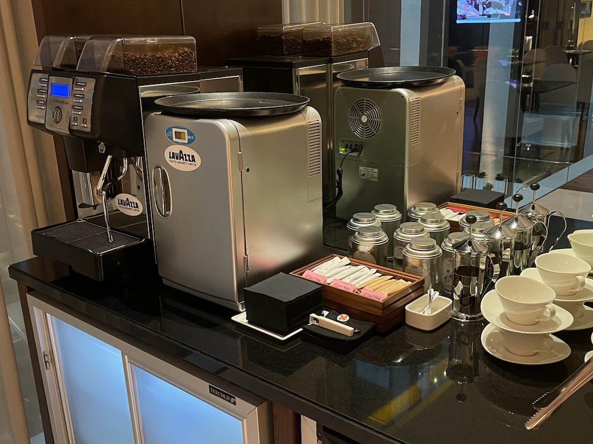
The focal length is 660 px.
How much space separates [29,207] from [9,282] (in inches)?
11.6

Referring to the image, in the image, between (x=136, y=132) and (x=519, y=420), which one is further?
(x=136, y=132)

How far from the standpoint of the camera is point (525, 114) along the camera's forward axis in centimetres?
396

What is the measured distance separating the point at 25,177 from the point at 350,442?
143 cm

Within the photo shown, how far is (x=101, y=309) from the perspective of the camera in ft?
5.22

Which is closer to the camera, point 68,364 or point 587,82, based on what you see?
point 68,364

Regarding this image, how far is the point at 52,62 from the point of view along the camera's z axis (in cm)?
182

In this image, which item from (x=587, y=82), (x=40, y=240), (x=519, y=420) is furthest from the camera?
(x=587, y=82)

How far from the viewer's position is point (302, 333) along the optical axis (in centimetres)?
144

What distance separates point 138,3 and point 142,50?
19.5 inches

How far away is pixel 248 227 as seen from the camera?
1.49 metres

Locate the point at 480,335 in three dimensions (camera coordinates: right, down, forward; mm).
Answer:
(391, 241, 1380)

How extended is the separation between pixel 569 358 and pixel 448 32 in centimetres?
283

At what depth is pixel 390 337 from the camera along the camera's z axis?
55.7 inches

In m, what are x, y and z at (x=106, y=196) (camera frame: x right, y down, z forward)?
(-0.50, -0.07, 1.73)

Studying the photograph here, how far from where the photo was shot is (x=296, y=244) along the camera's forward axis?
163cm

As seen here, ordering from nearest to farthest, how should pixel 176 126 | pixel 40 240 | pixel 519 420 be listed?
pixel 519 420, pixel 176 126, pixel 40 240

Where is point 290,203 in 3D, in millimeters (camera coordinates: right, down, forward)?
(-14, -43, 1581)

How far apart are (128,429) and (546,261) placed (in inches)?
44.9

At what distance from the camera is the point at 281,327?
4.65 ft

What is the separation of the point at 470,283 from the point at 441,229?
1.05ft

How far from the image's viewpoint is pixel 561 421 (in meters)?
1.10
